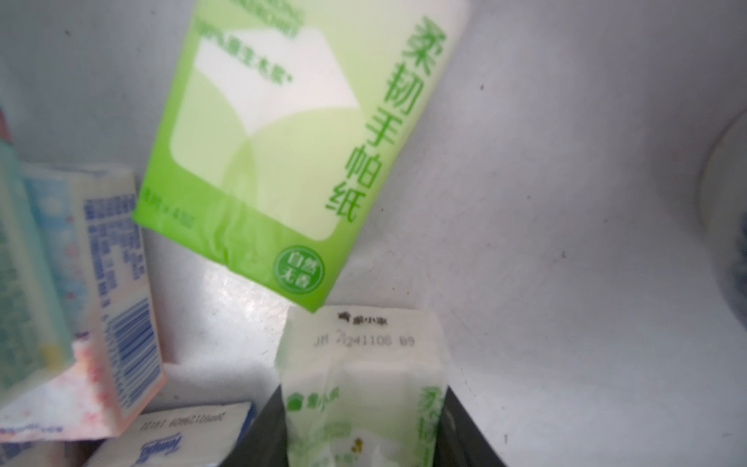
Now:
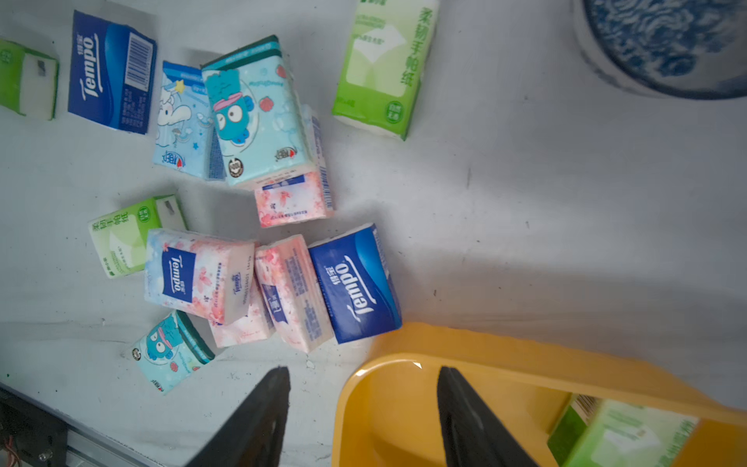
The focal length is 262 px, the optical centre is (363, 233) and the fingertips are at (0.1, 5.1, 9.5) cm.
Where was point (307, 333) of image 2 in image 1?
out of view
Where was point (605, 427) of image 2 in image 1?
out of view
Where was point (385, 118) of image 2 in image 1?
[275, 277]
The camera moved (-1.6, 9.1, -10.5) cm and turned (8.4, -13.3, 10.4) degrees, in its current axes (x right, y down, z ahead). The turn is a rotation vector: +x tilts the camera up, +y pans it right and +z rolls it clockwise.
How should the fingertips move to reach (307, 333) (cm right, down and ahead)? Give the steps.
In image 1: out of view, so can't triangulate
Depth by eye ≈ 18.2 cm
Right of the camera ≈ -3.9 cm
Down from the camera ≈ 6.5 cm
From the fingertips = (right, down, depth) - fingertips = (-3.9, 6.5, 18.2) - (0.1, 5.1, 9.5) = (-4.0, 1.4, 8.7) cm
Is that point where the fingertips would close? no
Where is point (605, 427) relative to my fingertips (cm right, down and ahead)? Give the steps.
In image 1: out of view, so can't triangulate
Depth by eye ≈ 16.3 cm
Right of the camera ≈ 15.2 cm
Down from the camera ≈ 11.3 cm
From the fingertips = (right, down, depth) - fingertips = (15.2, 11.3, 16.3) - (0.1, 5.1, 9.5) = (15.1, 6.2, 6.8) cm
Is that point where the fingertips would close? no
